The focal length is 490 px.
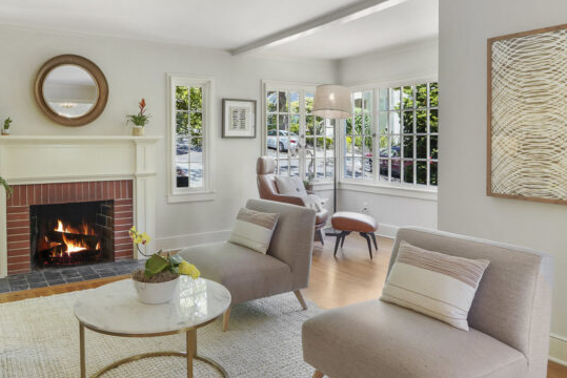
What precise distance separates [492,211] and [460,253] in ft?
2.90

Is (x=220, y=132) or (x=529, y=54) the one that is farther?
(x=220, y=132)

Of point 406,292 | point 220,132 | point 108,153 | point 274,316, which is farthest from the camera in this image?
point 220,132

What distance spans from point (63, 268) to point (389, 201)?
3.84 meters

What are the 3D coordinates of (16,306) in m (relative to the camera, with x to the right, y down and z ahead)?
(-2.00, 0.86, 3.60)

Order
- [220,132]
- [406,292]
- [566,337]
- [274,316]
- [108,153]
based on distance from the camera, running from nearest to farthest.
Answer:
[406,292]
[566,337]
[274,316]
[108,153]
[220,132]

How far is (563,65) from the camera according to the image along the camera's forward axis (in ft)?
8.75

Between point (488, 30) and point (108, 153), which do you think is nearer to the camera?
point (488, 30)

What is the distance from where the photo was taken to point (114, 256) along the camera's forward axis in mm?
5026

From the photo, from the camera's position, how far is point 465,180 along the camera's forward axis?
3.23 meters

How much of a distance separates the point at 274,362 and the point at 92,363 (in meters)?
0.99

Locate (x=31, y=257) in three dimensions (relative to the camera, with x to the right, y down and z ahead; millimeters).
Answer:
(-2437, 653, 4603)

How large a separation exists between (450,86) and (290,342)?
193cm

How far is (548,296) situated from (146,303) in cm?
179

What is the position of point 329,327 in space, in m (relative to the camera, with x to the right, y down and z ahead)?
(0.20, 0.61, 2.29)

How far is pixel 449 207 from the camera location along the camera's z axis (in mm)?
3330

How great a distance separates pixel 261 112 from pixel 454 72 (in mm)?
3314

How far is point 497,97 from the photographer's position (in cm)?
296

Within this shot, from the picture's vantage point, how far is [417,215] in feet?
19.4

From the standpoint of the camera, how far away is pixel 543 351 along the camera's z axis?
221 centimetres

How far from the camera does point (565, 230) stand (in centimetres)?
279

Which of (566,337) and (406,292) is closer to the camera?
(406,292)

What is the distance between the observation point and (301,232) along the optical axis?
3.44 meters
